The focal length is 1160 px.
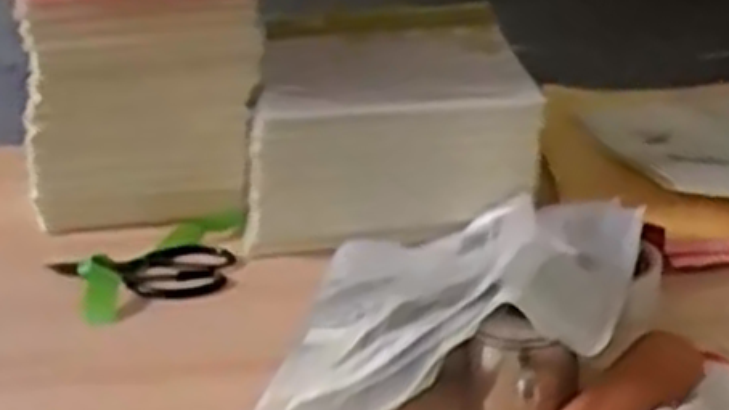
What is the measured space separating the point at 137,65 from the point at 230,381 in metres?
0.339

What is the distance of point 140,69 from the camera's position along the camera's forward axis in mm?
1122

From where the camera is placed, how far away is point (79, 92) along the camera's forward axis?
111.6cm

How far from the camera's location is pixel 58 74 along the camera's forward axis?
110.5 centimetres

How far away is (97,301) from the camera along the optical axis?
1031 millimetres

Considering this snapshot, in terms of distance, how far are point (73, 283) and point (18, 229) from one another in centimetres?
13.4

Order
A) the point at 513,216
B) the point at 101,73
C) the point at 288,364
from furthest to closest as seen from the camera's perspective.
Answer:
the point at 101,73 → the point at 513,216 → the point at 288,364

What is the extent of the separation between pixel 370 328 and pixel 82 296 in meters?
0.311

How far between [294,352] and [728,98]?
705 mm

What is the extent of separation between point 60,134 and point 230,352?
0.299 meters

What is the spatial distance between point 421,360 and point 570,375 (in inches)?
4.52

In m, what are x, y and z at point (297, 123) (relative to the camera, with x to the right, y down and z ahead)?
(-0.061, -0.075, 1.089)

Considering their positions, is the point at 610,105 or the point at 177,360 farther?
the point at 610,105

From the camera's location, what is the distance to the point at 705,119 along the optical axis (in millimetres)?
1312

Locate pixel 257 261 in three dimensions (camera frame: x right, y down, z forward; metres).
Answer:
(-0.098, 0.052, 1.080)

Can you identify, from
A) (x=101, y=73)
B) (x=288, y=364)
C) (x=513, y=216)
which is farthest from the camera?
(x=101, y=73)

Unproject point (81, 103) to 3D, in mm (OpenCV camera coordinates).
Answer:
(-263, -94, 1116)

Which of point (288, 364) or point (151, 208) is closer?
point (288, 364)

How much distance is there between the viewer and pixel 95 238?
44.84 inches

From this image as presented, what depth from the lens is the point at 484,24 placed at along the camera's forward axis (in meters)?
1.315

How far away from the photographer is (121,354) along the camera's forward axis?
98.5 centimetres

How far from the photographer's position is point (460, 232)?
1033 mm

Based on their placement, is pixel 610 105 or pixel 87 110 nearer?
pixel 87 110
